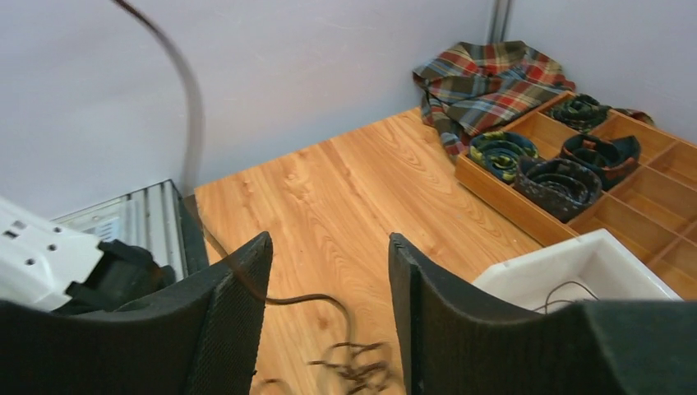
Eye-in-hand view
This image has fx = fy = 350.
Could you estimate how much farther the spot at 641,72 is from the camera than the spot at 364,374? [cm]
15.7 cm
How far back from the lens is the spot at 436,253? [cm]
48.4 cm
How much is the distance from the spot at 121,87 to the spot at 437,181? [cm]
51.7 cm
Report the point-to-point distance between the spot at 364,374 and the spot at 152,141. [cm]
50.7 cm
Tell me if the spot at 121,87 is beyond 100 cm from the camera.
no
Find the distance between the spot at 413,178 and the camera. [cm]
58.9 cm
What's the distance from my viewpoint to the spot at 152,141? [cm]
60.7 cm
